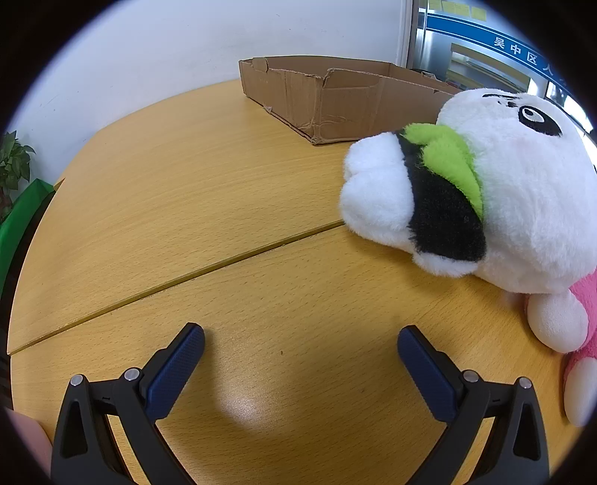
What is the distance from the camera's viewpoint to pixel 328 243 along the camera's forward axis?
0.504 ft

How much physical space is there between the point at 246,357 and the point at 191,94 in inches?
28.95

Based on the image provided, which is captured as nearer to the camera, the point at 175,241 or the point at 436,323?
the point at 436,323

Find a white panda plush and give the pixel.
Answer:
[515,193]

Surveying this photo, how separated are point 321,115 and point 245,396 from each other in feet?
0.793

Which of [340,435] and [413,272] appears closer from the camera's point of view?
[340,435]

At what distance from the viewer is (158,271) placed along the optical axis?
13.9cm

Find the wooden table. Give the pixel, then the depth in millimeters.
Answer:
(186,209), 176 millimeters

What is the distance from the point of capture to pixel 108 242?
0.512 ft

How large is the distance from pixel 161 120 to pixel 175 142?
0.630ft

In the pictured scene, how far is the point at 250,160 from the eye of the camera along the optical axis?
219mm

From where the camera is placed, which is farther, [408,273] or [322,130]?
[322,130]

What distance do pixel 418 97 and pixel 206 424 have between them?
0.358 m

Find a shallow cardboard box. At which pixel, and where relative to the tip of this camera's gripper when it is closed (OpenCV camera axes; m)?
(335, 101), offset (0.035, -0.187, 0.056)

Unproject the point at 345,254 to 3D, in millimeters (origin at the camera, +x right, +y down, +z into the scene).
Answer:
(29, -1, 148)

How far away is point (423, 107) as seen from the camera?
220mm

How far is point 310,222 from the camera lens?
16.5 centimetres

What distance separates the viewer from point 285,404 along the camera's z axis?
9.4cm

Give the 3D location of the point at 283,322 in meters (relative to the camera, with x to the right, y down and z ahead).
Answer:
(-0.009, 0.036, 0.120)

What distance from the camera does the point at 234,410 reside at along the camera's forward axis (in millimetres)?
91
